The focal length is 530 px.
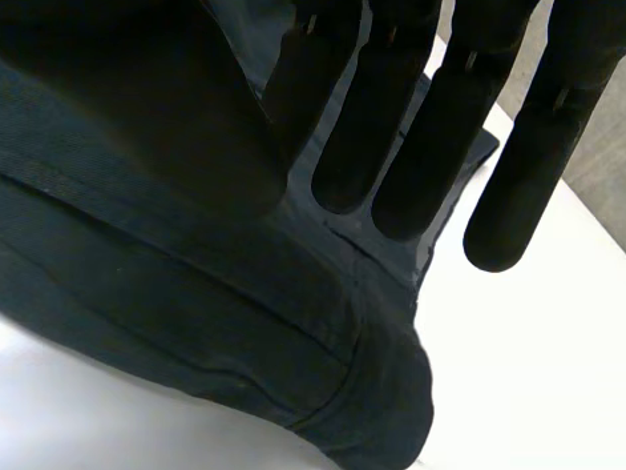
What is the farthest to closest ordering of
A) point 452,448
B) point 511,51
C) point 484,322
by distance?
point 484,322 > point 452,448 > point 511,51

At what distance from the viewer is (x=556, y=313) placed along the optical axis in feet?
1.190

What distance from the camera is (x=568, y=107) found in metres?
0.118

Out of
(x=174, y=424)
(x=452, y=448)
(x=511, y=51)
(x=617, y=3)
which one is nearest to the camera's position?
(x=617, y=3)

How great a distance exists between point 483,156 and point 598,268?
6.21 inches

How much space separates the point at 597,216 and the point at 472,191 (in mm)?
302

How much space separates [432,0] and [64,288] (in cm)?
13.5

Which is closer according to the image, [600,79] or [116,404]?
[600,79]

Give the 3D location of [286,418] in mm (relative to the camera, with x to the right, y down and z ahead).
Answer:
(-9, 63, 177)

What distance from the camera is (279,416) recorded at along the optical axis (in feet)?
0.579

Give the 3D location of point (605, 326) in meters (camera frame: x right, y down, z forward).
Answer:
(0.233, 0.073, 0.402)

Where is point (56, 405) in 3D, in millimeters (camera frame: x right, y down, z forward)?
(-73, 48, 149)

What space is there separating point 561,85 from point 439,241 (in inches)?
8.60

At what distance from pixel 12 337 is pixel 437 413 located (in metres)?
0.167

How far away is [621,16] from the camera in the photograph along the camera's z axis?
0.330ft

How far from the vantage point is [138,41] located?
0.067 metres

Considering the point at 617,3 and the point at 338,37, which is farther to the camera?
the point at 338,37

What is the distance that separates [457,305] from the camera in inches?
11.58

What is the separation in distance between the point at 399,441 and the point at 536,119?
0.122m

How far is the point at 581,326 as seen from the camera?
0.373 metres

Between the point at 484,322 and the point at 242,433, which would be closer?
the point at 242,433

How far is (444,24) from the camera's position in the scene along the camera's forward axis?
31.63 inches

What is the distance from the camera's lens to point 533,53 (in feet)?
2.291
